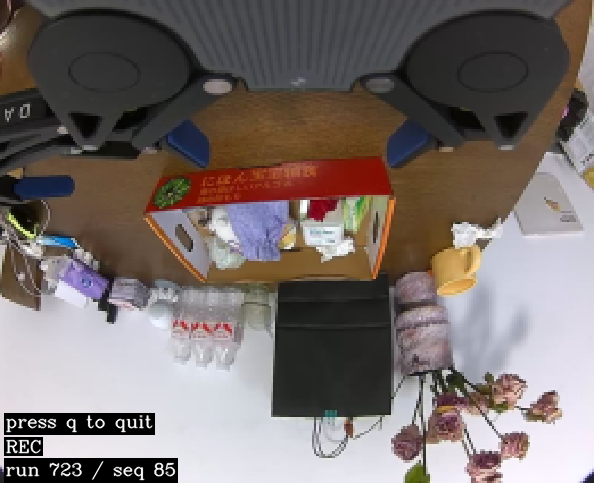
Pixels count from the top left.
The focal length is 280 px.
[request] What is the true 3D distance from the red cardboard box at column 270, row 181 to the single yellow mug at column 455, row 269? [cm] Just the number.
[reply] 41.4
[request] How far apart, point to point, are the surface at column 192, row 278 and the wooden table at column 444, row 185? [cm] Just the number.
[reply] 62.7
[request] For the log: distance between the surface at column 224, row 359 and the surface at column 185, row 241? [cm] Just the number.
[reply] 35.0
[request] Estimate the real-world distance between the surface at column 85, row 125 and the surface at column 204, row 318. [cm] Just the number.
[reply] 68.0
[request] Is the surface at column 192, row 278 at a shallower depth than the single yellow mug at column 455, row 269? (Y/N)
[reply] N
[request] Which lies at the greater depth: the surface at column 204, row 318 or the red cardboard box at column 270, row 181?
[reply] surface at column 204, row 318
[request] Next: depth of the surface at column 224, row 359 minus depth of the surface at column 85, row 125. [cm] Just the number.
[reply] 55.9
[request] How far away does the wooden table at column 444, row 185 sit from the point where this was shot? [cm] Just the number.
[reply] 38.0
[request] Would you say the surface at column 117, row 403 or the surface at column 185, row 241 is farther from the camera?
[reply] surface at column 117, row 403
